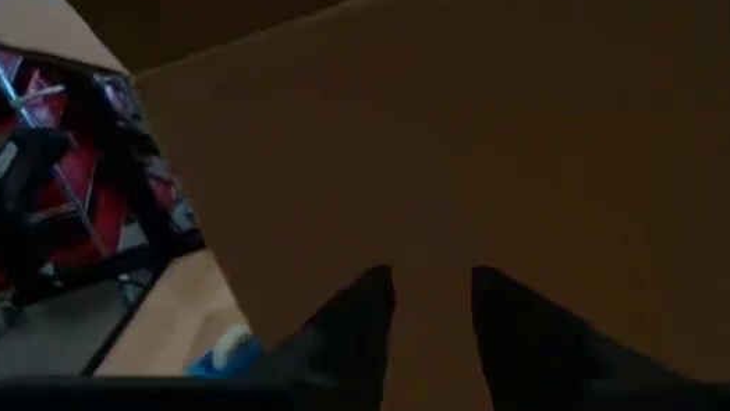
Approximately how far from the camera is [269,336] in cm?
15.8

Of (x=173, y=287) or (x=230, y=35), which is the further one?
(x=173, y=287)

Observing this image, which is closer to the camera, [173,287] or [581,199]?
[581,199]

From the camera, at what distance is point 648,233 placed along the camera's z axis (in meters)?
0.135

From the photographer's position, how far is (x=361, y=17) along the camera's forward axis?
0.394 feet

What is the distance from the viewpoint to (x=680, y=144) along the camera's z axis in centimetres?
12.6

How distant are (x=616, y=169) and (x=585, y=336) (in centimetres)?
8.0

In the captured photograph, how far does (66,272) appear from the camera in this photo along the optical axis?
77.3cm

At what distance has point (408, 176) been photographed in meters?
0.134

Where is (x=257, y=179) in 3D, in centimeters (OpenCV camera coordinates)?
(-3.2, -0.8, 13.8)

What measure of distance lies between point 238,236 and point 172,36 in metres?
0.061

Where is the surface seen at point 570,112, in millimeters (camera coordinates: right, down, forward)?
(58, -26, 125)

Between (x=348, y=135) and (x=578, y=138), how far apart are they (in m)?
0.066

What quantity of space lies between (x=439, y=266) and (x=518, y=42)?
7.0 cm

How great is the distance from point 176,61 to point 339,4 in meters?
0.048

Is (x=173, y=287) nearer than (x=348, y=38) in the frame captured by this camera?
No

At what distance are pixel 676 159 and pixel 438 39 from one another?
78 millimetres

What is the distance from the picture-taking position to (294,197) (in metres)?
0.139

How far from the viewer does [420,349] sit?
15.3cm

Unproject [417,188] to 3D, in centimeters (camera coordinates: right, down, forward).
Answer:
(1.6, -0.5, 13.5)

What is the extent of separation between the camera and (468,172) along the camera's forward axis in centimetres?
13.2
